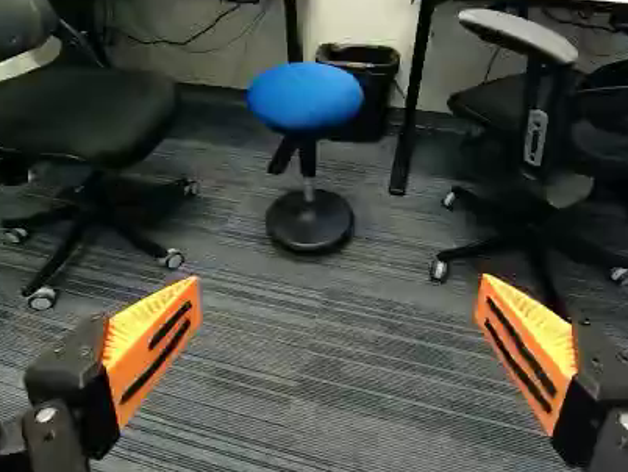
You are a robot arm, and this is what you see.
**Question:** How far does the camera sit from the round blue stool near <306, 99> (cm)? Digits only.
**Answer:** 93.7

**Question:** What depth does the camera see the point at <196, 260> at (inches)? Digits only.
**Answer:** 52.5

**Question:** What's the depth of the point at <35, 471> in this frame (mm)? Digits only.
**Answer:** 96

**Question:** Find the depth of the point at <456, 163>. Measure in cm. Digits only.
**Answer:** 171.5

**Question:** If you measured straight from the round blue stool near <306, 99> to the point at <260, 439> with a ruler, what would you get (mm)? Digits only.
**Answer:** 845

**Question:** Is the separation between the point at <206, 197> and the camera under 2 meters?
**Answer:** Yes

